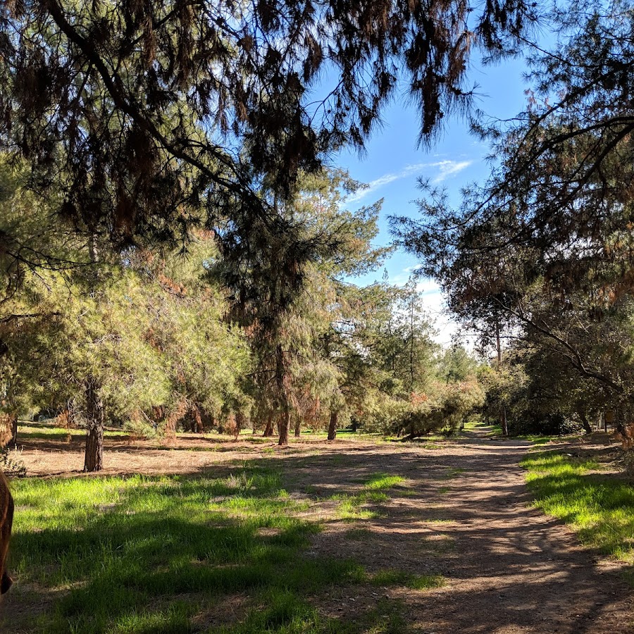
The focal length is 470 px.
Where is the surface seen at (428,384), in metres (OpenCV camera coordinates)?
(7.61, 4.63, 32.34)

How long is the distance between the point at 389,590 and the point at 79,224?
15.3 ft

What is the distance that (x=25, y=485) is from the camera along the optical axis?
9211 mm

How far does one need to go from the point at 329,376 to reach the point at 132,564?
15.7 metres

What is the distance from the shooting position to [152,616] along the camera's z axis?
3580mm

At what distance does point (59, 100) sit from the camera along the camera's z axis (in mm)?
3941

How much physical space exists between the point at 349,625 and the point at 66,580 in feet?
8.69

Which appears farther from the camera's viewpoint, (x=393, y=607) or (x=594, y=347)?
(x=594, y=347)

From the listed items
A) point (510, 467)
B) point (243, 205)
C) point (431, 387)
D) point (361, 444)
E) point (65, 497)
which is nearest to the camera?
point (243, 205)

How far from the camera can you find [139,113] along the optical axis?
13.3 feet

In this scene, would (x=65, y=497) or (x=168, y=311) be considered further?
(x=168, y=311)

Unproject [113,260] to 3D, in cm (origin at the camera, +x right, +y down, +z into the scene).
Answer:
(-428, -120, 1001)

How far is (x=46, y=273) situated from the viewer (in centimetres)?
919

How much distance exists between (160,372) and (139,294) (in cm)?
186

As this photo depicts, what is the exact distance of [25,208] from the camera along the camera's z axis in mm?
9570

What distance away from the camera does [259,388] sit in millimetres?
19688

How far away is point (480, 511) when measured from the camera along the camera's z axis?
7980 mm

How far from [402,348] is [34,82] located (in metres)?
27.4

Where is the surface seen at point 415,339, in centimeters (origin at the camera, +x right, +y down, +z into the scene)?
(669, 155, 3209)

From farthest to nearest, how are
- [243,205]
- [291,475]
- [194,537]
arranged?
1. [291,475]
2. [194,537]
3. [243,205]

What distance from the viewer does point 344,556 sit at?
5184 millimetres

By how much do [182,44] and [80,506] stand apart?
6.69m

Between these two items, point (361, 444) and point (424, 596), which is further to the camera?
point (361, 444)
